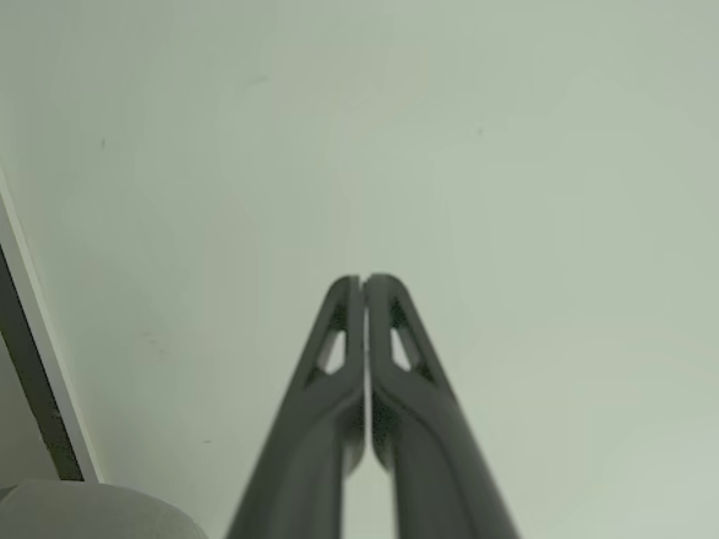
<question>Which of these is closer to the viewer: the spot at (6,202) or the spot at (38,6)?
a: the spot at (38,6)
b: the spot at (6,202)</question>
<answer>a</answer>
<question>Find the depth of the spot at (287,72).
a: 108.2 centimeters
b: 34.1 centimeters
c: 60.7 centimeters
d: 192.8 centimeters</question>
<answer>c</answer>
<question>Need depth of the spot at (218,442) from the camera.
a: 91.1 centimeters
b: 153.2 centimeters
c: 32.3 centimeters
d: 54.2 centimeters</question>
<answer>a</answer>
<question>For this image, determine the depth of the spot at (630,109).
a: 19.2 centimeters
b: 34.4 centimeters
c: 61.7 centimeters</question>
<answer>c</answer>
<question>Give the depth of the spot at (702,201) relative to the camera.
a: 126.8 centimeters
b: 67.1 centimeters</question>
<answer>b</answer>
